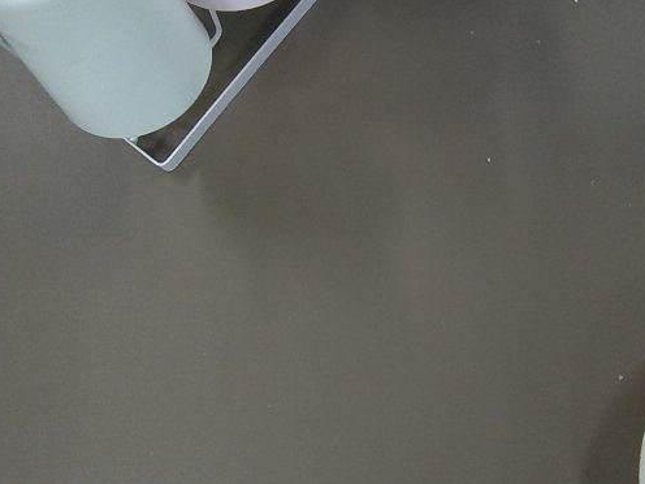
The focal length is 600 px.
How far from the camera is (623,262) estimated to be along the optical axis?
0.336 meters

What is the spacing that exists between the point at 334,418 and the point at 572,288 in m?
0.152

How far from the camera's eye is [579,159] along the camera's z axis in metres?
0.344

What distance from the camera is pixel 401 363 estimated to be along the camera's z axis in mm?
340

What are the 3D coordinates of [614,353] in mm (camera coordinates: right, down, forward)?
(162, 62, 331)

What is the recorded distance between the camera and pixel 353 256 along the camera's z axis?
0.349 metres

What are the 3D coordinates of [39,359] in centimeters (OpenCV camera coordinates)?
(-16.4, 6.8, 35.7)

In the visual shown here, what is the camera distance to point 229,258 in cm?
35.5

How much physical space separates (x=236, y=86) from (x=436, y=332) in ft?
0.608

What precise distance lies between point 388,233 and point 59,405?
0.699 feet

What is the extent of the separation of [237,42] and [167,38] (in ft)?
0.411

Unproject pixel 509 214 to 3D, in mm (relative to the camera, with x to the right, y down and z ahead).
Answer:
(107, -16, 344)

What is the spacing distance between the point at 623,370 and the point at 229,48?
11.56 inches

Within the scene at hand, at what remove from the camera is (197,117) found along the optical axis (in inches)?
14.32

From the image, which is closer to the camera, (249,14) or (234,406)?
(234,406)

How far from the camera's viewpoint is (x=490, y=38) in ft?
1.168

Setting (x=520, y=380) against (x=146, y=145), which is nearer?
(x=520, y=380)

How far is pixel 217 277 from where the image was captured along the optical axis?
0.354 m

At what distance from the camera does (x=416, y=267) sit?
34.5 cm

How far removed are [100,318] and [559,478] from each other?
273 millimetres

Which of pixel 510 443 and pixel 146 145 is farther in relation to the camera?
pixel 146 145
